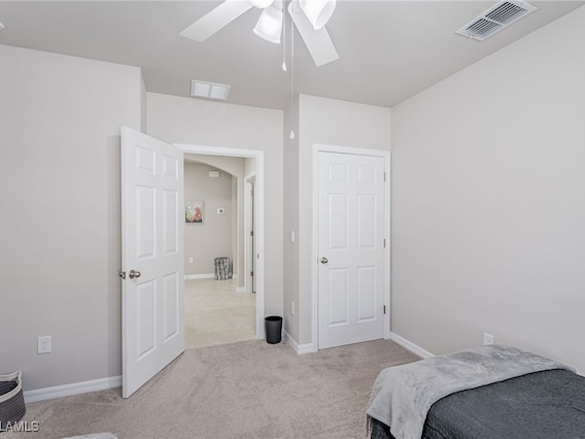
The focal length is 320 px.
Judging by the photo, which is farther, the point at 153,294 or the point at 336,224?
the point at 336,224

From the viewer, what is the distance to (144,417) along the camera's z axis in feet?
7.32

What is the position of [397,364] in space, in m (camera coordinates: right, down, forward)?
(0.98, 1.35, 3.01)

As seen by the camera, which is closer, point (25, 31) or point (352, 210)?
point (25, 31)

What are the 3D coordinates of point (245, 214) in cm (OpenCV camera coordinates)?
(-82, -8, 571)

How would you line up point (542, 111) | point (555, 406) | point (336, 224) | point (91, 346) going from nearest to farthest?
1. point (555, 406)
2. point (542, 111)
3. point (91, 346)
4. point (336, 224)

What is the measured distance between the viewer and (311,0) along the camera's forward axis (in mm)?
1343

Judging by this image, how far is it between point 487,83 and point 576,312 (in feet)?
5.65

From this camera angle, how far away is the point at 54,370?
8.26 ft

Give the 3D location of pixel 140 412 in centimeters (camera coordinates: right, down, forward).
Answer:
(-106, 135, 229)

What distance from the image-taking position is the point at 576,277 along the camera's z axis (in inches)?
76.1

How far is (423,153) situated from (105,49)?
2855 millimetres

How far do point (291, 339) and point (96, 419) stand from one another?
1.82m

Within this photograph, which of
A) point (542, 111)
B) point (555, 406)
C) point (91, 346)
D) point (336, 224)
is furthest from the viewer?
point (336, 224)

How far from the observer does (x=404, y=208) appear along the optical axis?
3.46 m

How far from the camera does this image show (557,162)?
2.04 meters

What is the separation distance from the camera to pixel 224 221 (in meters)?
7.49

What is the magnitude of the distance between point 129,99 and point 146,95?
56 cm

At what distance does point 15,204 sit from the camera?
95.8 inches

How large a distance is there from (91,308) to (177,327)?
82 cm

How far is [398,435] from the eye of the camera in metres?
1.57

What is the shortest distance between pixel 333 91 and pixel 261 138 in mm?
963

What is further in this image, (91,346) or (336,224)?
(336,224)
